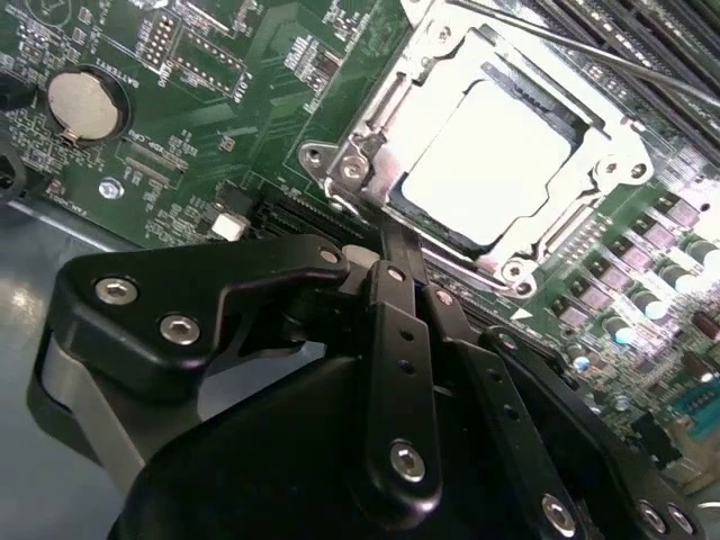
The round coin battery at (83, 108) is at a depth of 13.3 centimetres.
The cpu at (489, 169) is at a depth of 14.2 centimetres.
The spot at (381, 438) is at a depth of 6.5 centimetres.
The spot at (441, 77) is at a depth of 13.0 centimetres.
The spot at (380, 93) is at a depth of 13.4 centimetres.
